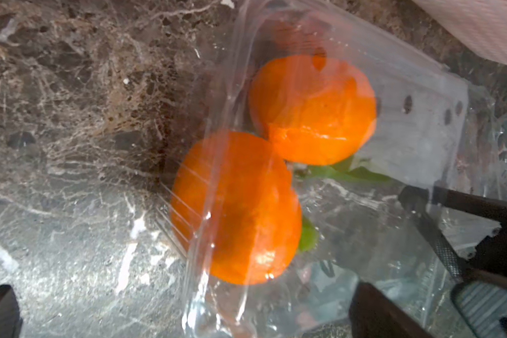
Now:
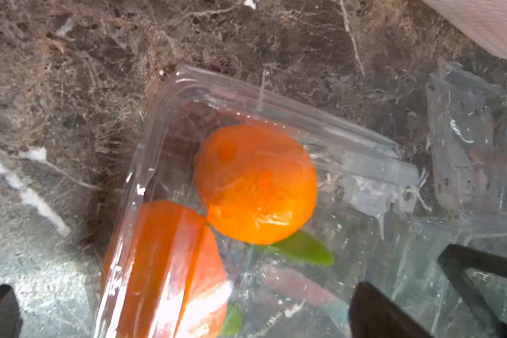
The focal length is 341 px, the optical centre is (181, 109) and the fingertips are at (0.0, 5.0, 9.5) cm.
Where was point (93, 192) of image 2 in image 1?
[46, 219]
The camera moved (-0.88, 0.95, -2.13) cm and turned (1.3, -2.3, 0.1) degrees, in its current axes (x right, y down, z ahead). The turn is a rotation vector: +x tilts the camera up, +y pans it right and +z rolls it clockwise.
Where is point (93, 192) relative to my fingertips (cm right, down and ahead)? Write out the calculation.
Match in image 1: (46, 219)
Lens distortion: small
Corrected for the turn = (46, 219) rotated by (-1.3, 2.3, -0.1) degrees = (61, 226)
Shift in y = 226 - 192 = 34 px
Pixels from centre = 226 - 109 = 117 px
Depth = (focal length * move down - pixels from centre * move ahead) / shift = (341 * 0.95 - 117 * (-2.13)) / 34 = (323.95 - (-249.21)) / 34 = 573.16 / 34 = 16.9 cm
Right of the camera ~ -4.4 cm
Down from the camera ~ 3.9 cm
From the fingertips = (right, down, depth) - fingertips = (-4.4, 3.9, 16.9) - (0.0, 5.0, 9.5) = (-4.4, -1.1, 7.4) cm
Between the fingers? no
